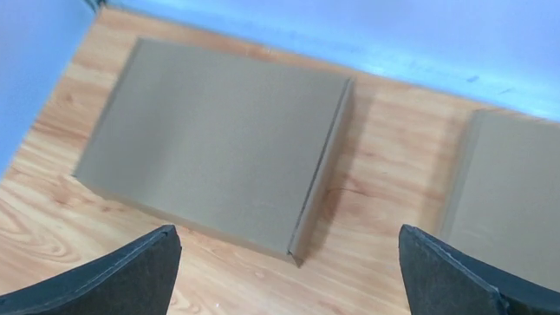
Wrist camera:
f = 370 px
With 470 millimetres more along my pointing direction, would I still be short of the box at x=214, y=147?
no

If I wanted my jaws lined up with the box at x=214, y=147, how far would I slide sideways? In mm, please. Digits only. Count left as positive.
+72

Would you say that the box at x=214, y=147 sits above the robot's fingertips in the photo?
yes

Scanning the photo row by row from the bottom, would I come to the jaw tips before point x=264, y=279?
no

